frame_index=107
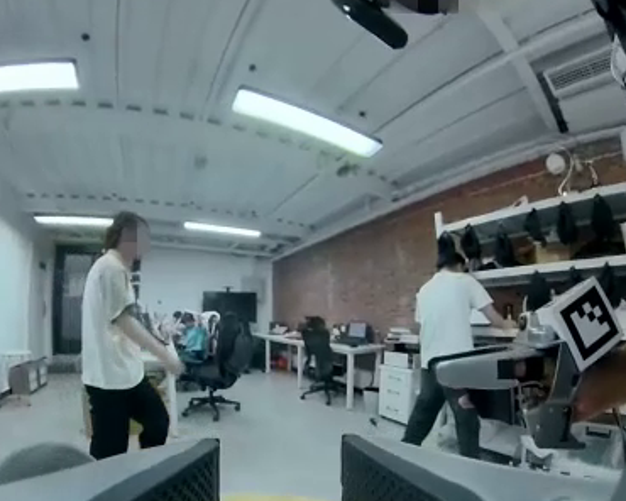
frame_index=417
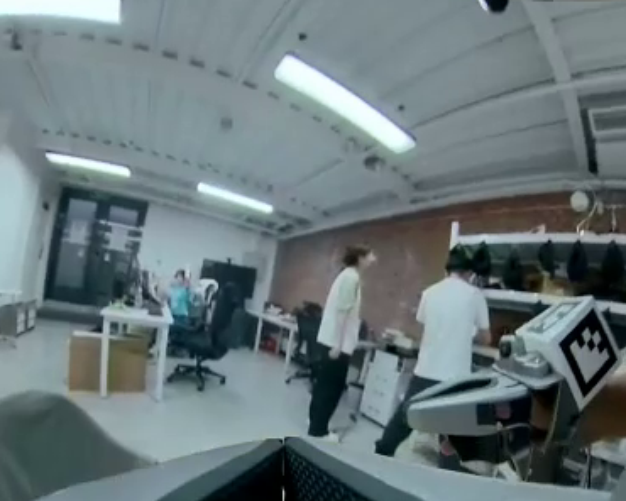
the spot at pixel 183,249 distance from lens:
4.96m
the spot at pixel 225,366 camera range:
3.40m
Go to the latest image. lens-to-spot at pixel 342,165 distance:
3.36m
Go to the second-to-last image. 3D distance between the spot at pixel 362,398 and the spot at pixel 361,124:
3.28m
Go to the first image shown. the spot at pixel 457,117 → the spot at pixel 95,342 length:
3.20m
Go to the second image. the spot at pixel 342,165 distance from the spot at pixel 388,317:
2.07m
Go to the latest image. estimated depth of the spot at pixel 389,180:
3.32m
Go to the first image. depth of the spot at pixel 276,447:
1.76m
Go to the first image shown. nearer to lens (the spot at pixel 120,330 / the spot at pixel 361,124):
the spot at pixel 120,330
